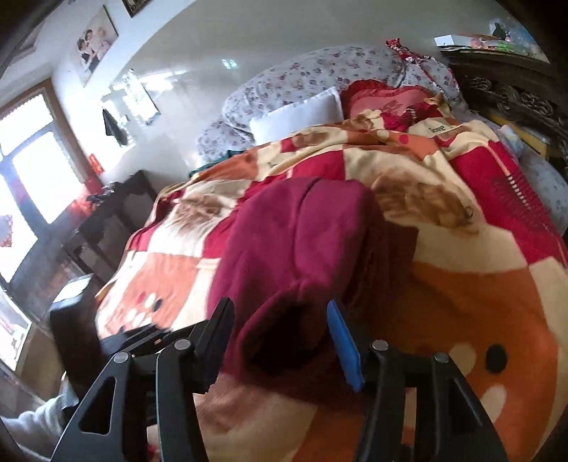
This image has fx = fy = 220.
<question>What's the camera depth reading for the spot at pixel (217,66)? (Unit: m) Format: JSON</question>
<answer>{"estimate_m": 0.942}</answer>
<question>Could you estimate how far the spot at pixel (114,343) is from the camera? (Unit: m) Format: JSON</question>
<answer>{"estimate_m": 0.161}</answer>
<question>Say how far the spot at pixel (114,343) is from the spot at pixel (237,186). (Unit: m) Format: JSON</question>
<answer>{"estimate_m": 0.475}</answer>
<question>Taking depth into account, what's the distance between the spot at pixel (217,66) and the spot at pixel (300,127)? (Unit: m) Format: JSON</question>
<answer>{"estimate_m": 0.815}</answer>
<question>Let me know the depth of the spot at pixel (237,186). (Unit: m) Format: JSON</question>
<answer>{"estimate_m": 0.555}</answer>
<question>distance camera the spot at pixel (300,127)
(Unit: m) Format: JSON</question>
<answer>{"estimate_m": 0.720}</answer>
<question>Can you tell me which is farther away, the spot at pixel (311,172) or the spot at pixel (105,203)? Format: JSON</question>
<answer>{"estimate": "spot at pixel (105,203)"}</answer>
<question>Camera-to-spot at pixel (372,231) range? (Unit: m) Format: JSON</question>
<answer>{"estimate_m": 0.189}</answer>
